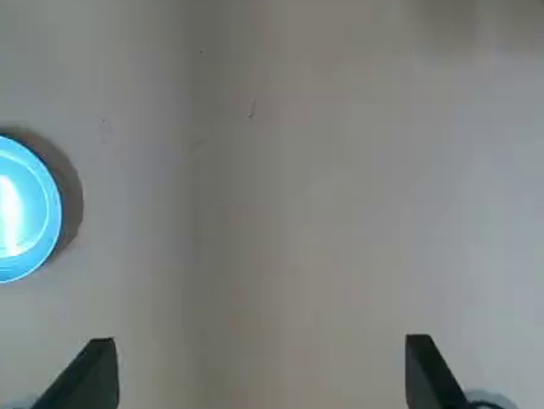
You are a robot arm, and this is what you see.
Q1. Estimate how far from the lens the spot at x=276, y=261 is.
A1. 66.3 centimetres

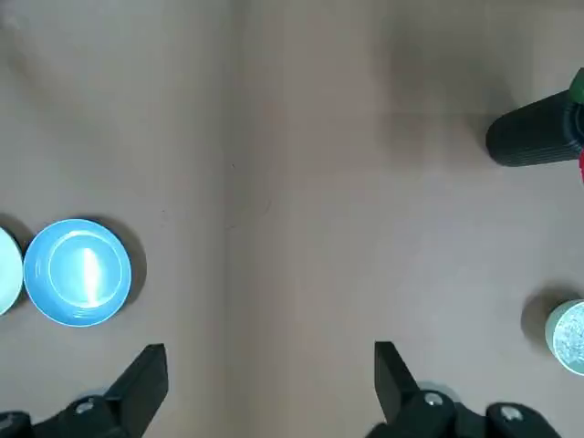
Q2. Estimate how far from the lens the blue plate at pixel x=78, y=272 is.
A2. 66.0 centimetres

